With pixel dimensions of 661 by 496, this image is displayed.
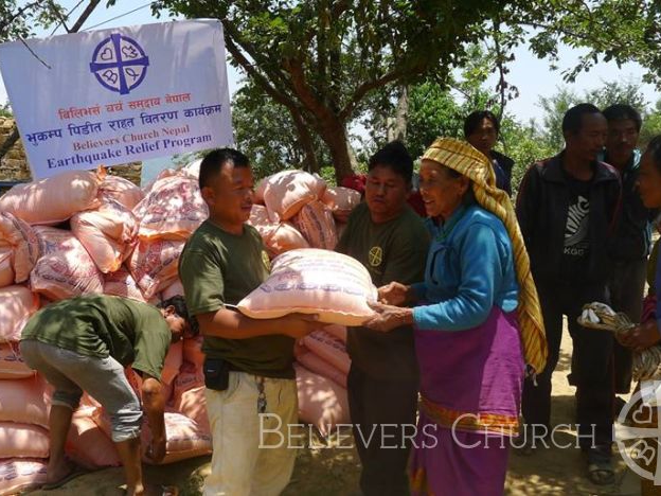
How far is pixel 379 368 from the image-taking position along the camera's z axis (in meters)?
2.60

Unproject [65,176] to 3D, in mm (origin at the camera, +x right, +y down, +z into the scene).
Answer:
(-1540, -415, 3647)

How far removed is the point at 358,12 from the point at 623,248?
194 centimetres

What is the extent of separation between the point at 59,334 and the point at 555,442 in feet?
8.89

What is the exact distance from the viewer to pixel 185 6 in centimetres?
435

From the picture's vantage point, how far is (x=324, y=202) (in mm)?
3967

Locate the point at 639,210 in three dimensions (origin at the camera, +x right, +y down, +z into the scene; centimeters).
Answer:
(163, -20, 346)

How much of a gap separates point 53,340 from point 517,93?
386cm

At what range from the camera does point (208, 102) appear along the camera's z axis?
13.5 ft

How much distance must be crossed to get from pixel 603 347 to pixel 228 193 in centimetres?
210

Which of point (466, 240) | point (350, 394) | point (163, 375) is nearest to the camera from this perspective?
point (466, 240)

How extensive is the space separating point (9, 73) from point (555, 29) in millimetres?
3934

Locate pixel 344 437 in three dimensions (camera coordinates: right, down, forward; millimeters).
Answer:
(78, 1045, 3545)

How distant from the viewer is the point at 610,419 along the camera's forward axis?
3.31m

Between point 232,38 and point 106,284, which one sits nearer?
point 106,284

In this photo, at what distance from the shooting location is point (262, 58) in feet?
14.7

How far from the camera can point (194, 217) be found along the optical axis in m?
3.76

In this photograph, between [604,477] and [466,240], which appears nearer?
[466,240]

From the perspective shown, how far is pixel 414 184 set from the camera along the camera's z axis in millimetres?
4084

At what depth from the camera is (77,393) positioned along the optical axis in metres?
3.09

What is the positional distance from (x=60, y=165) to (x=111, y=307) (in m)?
1.35

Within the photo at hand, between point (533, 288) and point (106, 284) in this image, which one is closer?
point (533, 288)

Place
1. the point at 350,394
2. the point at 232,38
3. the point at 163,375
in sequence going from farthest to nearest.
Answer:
the point at 232,38, the point at 163,375, the point at 350,394
